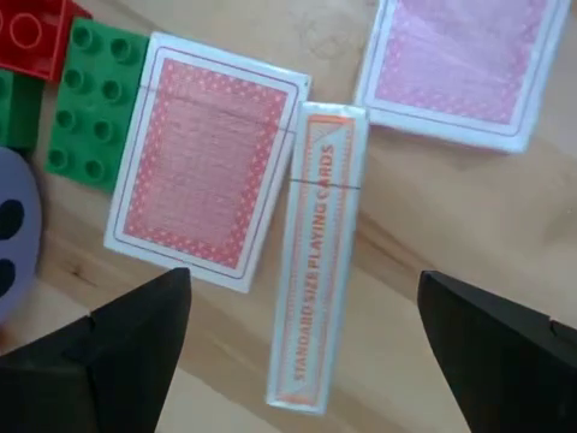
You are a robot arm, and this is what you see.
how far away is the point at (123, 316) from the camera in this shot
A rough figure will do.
7 cm or so.

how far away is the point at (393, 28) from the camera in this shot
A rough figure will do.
14 cm or so.

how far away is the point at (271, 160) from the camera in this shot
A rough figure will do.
16 cm or so.

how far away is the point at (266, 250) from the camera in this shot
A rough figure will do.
18 cm or so.

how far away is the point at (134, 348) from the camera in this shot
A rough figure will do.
7 cm or so.

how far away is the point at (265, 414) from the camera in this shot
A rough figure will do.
19 cm or so.

